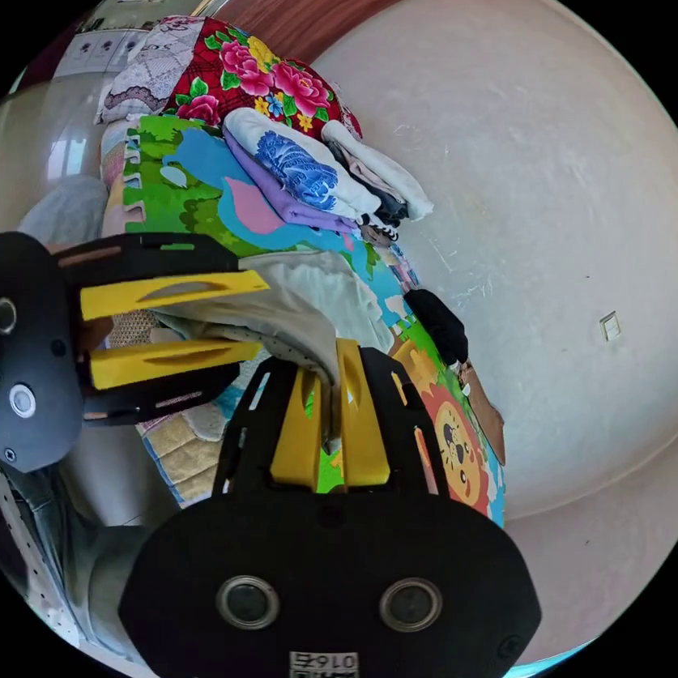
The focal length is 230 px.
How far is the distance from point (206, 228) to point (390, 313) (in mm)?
536

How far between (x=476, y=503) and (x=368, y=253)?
0.922 meters

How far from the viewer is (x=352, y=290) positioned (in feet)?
1.622

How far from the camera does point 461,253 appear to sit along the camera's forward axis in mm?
1058

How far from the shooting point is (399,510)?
0.046 m

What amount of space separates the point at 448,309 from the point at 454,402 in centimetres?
57.1

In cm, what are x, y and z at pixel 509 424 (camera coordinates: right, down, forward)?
(105.7, 51.7, 113.1)

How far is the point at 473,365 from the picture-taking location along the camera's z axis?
46.87 inches

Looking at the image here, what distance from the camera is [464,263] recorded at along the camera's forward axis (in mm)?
1065

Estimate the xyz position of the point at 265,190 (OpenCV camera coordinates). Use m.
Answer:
(-0.183, -0.377, 0.492)

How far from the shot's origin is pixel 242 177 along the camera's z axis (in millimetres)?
475

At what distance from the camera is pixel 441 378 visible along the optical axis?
0.738 m

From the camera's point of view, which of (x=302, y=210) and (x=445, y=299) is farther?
(x=445, y=299)

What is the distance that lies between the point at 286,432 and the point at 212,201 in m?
0.477

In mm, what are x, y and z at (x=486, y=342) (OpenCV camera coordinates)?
(814, 16, 1117)

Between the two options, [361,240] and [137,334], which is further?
[361,240]

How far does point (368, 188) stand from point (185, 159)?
0.627 m

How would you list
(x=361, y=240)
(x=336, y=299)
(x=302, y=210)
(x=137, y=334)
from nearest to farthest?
(x=137, y=334)
(x=336, y=299)
(x=302, y=210)
(x=361, y=240)

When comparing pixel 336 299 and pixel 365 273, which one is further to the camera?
pixel 365 273

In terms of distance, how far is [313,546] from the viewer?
3.8cm

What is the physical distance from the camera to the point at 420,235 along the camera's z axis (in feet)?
3.714

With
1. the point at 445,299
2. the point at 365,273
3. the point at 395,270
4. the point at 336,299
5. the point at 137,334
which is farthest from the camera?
the point at 445,299

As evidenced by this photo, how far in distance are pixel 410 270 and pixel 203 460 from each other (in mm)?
1253
